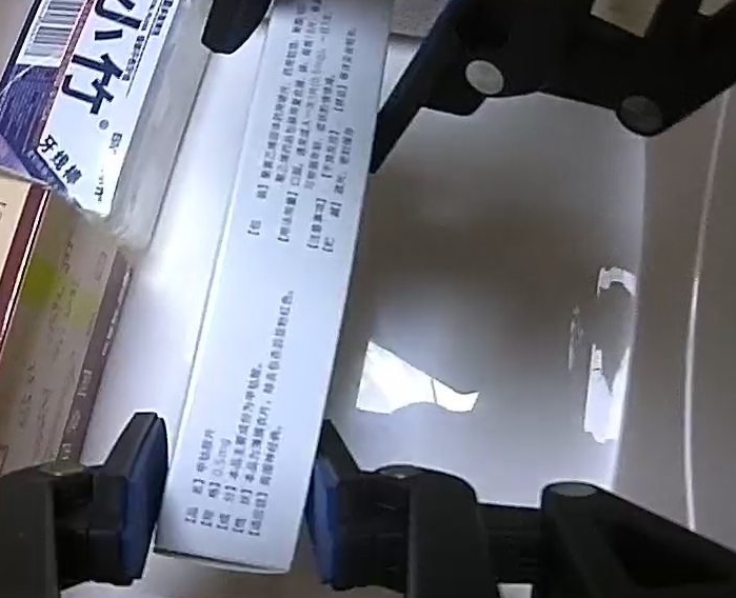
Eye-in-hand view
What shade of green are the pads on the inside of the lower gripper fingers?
Blue
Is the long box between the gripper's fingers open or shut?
Shut
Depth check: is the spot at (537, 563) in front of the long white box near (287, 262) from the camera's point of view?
Yes.
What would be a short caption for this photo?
Gripper around a white medicine box
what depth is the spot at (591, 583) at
77 mm.
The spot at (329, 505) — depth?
115 mm.
